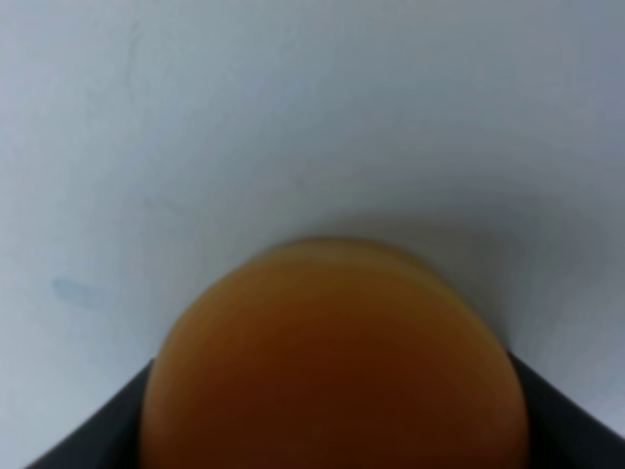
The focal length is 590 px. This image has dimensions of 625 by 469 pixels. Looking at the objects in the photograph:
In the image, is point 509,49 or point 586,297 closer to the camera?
point 509,49

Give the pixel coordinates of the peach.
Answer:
[332, 362]

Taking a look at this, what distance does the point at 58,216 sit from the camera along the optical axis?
12.7 centimetres

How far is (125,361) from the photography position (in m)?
0.142

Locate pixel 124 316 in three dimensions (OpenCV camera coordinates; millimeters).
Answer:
(-43, 18, 137)

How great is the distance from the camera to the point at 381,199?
0.123m

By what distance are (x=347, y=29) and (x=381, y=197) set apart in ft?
0.112

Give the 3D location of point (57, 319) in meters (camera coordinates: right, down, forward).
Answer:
(-0.059, 0.019, 0.138)

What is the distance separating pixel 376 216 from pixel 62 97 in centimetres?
6.7

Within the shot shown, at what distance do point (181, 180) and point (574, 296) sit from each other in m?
0.089

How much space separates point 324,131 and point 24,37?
2.33 inches

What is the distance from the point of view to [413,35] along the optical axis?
0.359 ft

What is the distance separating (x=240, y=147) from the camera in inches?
4.71

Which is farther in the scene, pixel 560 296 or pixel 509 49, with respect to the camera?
pixel 560 296

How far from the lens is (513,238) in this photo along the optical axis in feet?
0.415

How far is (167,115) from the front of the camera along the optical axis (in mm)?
117

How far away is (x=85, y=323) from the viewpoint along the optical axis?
0.453 ft
